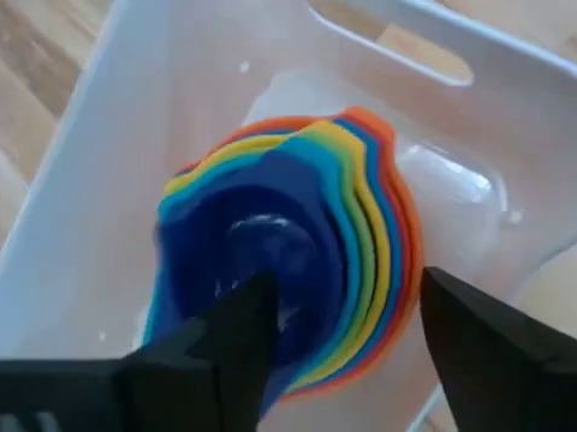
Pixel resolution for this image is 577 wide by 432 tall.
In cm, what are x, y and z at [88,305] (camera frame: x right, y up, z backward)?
(-10.3, -4.6, -20.8)

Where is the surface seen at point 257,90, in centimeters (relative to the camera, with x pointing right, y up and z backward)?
(-1.4, 5.8, -18.2)

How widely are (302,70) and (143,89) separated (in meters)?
0.085

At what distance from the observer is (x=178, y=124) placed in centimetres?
19.5

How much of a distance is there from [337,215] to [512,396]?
5.4cm

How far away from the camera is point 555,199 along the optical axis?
138 mm

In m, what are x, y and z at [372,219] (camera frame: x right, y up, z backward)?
(0.022, -0.001, -0.101)

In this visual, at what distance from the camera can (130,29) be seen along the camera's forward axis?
212 mm

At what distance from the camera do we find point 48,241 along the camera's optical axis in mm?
224

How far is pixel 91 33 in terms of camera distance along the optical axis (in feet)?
0.807

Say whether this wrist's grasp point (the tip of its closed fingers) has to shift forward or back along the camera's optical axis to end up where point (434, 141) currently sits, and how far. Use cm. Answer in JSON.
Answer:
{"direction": "forward", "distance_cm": 4.9}

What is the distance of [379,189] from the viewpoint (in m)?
0.102

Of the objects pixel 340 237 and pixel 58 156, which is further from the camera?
pixel 58 156

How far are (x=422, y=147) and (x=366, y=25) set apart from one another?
0.191ft

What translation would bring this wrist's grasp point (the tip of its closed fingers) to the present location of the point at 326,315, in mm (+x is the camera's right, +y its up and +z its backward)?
(-7, -7, 7)

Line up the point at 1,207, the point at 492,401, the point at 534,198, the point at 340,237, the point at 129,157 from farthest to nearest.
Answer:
the point at 1,207 → the point at 129,157 → the point at 534,198 → the point at 340,237 → the point at 492,401

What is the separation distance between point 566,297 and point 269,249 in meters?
0.119

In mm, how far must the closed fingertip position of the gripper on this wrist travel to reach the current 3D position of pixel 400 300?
15

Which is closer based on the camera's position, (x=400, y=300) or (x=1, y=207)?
(x=400, y=300)

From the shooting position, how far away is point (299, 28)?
17.6cm

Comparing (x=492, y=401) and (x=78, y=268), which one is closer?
(x=492, y=401)

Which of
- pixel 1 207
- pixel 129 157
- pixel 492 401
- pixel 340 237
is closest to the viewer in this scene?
pixel 492 401

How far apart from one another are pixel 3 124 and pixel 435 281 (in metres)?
0.303

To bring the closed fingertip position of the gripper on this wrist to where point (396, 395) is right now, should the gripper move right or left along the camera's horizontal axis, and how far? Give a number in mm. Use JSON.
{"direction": "right", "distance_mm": 28}

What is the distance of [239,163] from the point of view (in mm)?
109

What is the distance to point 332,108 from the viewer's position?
170 mm

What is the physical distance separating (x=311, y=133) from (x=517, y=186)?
0.093m
